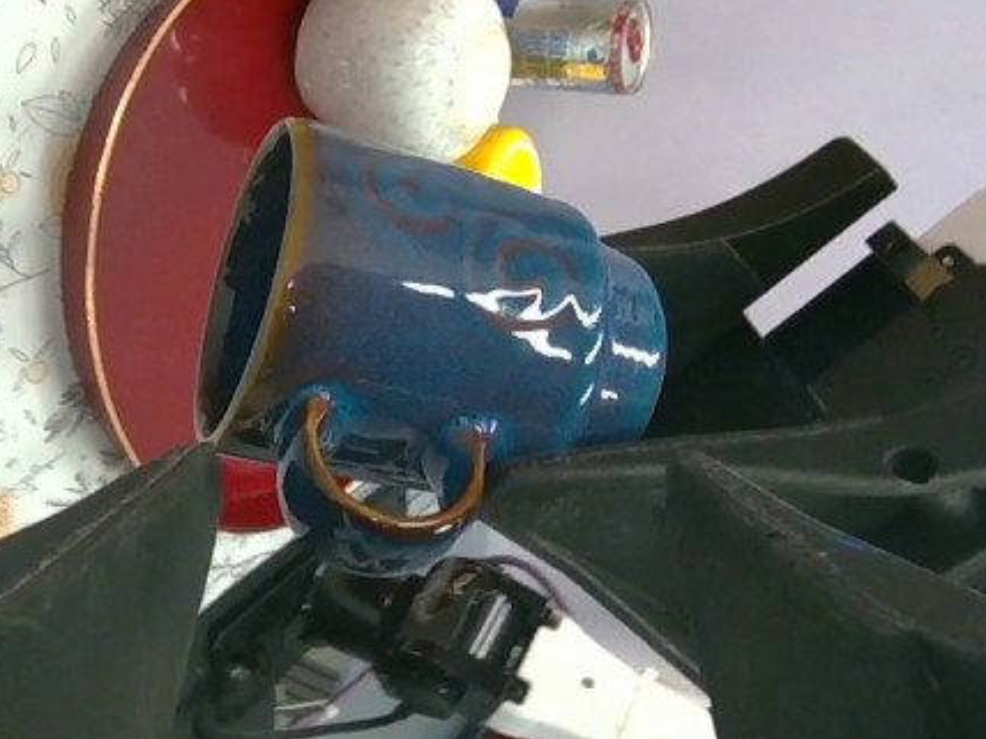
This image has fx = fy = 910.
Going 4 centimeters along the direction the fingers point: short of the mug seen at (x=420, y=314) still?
no

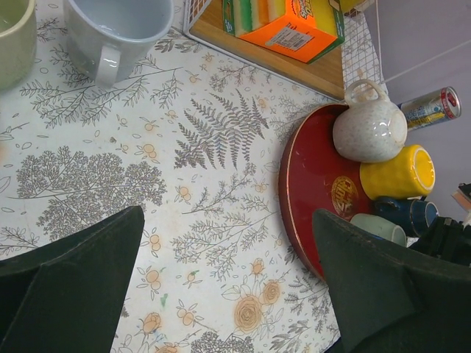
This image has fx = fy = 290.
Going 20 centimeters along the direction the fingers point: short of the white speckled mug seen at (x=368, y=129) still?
yes

